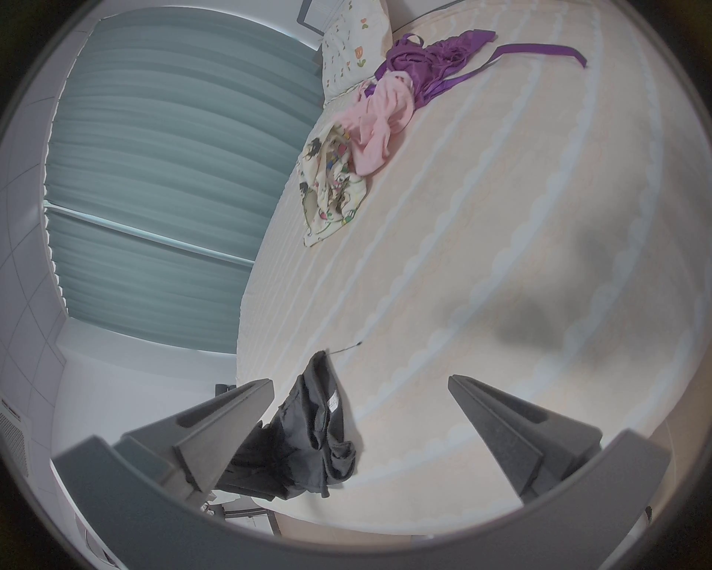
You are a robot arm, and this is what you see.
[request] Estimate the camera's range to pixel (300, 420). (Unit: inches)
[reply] 11.7 inches
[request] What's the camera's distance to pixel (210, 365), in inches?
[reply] 79.7 inches
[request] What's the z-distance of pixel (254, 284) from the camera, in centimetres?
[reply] 109.7 centimetres
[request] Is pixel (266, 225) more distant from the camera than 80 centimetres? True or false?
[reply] true
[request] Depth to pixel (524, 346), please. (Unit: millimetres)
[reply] 106 millimetres
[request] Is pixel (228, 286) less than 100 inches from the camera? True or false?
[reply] true
